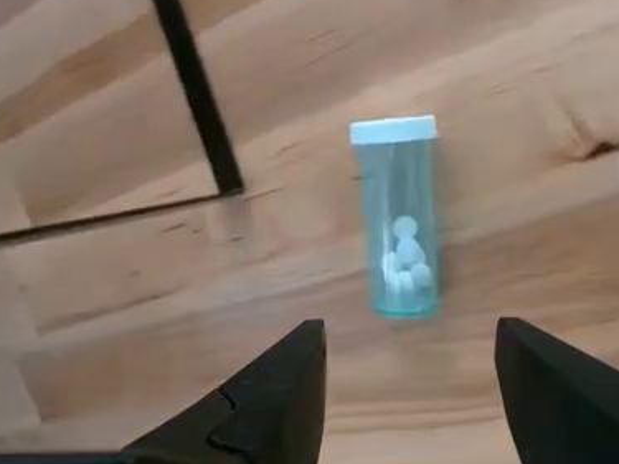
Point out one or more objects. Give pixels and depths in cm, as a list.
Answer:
- lone bottle (395, 218): 17.8 cm

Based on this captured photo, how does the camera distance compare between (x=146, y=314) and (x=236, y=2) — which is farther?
(x=146, y=314)

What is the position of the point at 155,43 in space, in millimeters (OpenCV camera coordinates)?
(-60, -74, 221)

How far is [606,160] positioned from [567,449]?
0.112 meters

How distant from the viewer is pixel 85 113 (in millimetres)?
243

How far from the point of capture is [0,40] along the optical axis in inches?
10.15

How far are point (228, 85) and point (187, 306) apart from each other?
9.3cm

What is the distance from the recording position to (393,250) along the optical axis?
17.9cm

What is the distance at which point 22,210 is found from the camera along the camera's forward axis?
0.884 feet

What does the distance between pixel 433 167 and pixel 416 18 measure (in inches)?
1.92

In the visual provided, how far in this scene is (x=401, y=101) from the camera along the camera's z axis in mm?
181

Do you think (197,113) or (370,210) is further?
(197,113)

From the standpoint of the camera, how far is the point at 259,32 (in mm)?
200

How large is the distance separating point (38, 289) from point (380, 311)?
0.180 m

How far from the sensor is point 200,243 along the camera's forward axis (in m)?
0.226

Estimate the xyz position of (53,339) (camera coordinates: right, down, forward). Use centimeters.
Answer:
(-12.4, 5.3, 27.4)

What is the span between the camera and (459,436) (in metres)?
0.188

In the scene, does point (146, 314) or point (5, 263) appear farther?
point (5, 263)
